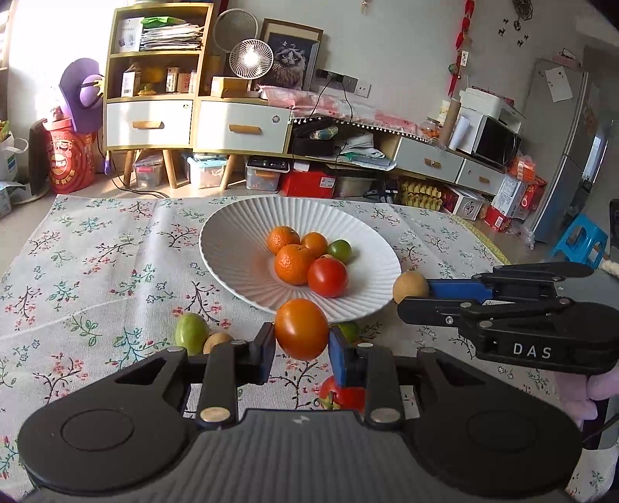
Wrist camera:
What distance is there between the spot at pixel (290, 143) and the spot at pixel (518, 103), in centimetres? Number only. 177.7
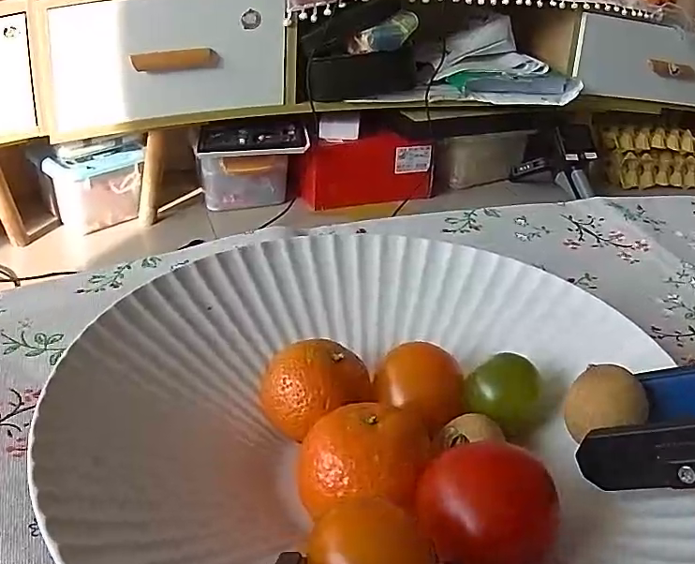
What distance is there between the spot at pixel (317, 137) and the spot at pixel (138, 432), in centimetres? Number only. 100.6
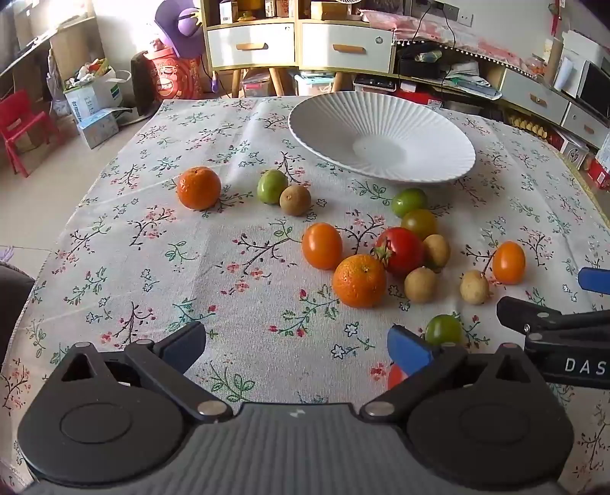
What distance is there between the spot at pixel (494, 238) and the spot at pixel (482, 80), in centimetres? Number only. 117.5
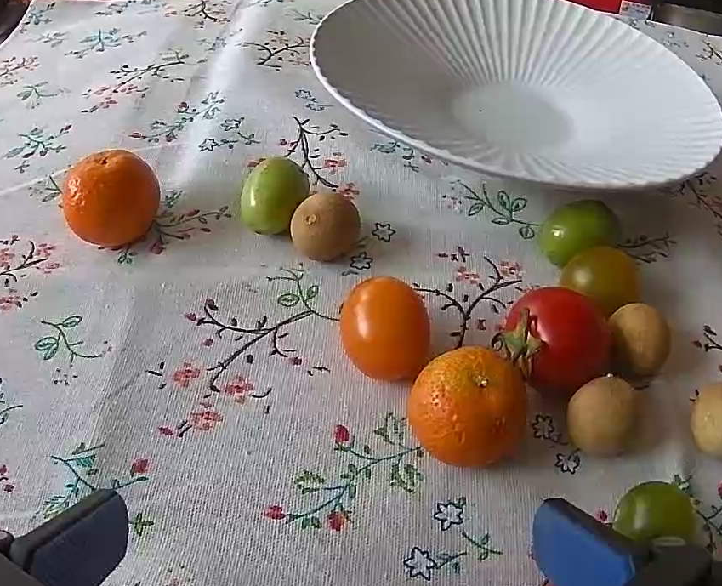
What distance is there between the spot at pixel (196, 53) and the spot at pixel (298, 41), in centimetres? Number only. 6.3
